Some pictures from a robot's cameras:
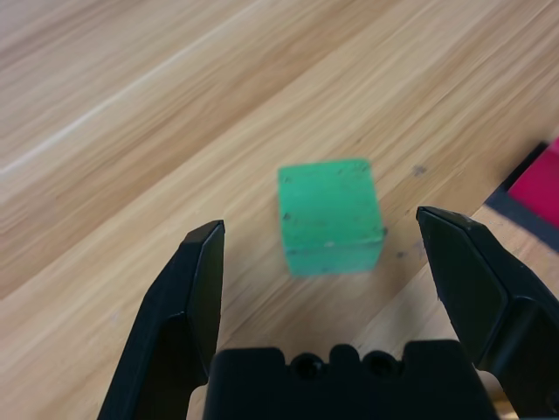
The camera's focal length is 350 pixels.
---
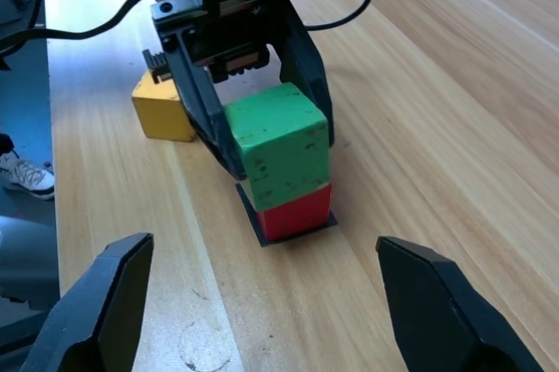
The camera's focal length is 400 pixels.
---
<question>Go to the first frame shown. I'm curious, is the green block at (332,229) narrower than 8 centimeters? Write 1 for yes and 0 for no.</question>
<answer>1</answer>
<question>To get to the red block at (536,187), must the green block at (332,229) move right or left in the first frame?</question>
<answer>right</answer>
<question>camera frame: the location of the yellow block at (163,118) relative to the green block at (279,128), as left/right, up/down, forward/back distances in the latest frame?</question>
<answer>left 7.1 centimeters, up 3.6 centimeters and forward 11.4 centimeters</answer>
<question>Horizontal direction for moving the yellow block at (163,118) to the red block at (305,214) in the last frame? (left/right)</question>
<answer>right</answer>
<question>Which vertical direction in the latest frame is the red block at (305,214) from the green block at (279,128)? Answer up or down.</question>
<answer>down</answer>
